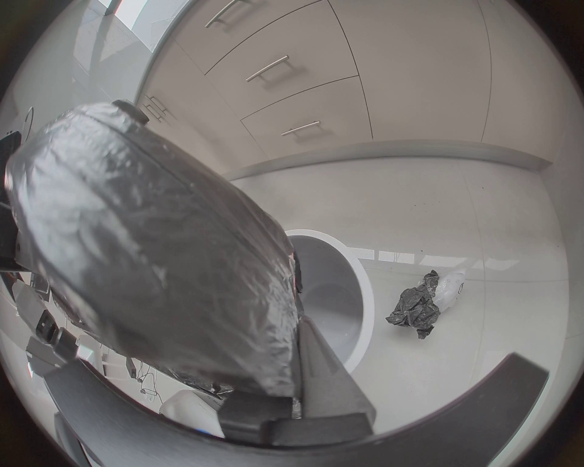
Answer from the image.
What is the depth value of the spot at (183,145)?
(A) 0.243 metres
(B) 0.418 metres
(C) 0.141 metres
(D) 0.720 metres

D

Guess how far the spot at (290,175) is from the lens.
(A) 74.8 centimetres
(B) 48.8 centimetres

A

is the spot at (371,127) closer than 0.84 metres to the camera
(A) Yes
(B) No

A

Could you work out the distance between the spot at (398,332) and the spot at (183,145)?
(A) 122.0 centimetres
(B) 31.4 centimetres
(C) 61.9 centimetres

A

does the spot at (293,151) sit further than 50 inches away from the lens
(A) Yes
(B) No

B

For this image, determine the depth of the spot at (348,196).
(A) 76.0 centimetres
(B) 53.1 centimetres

B

